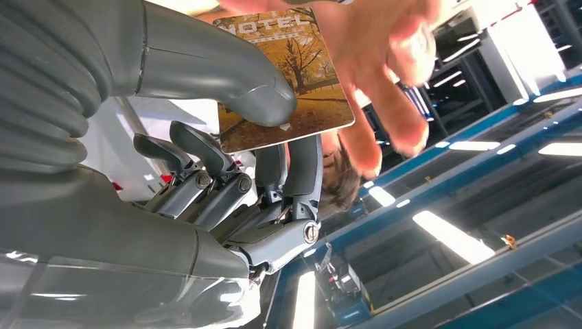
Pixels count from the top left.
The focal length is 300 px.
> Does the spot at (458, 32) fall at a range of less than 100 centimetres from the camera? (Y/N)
N
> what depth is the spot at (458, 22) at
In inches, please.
99.3 inches, roughly.
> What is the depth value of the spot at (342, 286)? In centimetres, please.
The depth is 209.7 centimetres.
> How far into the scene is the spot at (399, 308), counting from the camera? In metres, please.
Somewhere near 2.139 metres.
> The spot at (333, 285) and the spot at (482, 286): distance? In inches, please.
About 41.2 inches, straight-line.
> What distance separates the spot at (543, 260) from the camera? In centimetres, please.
Depth: 200.0 centimetres.
